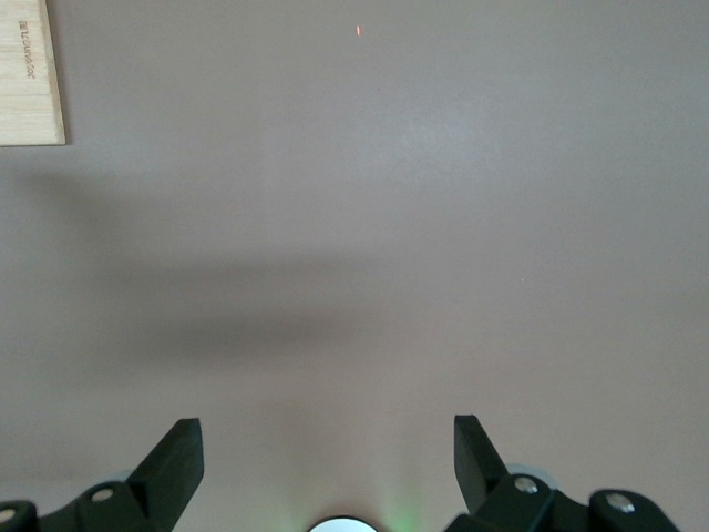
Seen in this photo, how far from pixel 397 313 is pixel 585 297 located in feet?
0.91

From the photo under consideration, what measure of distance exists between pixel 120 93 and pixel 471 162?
19.40 inches

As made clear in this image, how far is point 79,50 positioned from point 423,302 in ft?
1.93

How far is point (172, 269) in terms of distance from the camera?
0.63 meters

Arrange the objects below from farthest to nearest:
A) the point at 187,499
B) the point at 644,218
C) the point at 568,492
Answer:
the point at 568,492
the point at 644,218
the point at 187,499

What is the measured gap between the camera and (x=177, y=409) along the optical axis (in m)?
0.67

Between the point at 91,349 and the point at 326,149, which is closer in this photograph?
the point at 326,149

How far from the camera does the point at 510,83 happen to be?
0.57 m

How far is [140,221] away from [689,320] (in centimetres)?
81.9

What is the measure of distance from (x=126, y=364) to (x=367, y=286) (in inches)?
15.43

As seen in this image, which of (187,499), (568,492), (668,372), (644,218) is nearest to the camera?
(187,499)

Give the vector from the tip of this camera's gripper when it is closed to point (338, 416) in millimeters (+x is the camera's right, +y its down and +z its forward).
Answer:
(-19, 172, 505)

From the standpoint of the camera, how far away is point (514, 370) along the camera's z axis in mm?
649

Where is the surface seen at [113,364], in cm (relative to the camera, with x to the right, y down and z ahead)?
(-37.8, 14.9, 65.9)

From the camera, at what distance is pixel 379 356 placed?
648 millimetres

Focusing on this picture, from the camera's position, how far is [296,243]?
0.62 meters

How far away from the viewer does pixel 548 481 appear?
0.68m

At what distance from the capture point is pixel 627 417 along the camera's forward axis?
660 millimetres

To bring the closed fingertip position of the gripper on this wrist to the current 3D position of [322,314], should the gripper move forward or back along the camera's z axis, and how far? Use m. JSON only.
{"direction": "forward", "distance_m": 0.474}

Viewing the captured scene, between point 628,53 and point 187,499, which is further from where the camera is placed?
point 628,53

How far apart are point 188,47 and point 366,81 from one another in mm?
242

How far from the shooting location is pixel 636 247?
24.00 inches

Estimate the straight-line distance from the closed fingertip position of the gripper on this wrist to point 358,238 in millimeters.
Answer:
463

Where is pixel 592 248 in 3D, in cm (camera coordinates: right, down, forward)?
(33.7, -2.7, 61.1)

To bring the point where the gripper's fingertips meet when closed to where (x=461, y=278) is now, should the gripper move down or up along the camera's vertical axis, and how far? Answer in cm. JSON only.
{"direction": "up", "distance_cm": 4.4}

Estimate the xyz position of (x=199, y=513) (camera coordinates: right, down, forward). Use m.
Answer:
(-0.262, 0.409, 0.707)

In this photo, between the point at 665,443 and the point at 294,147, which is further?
the point at 665,443
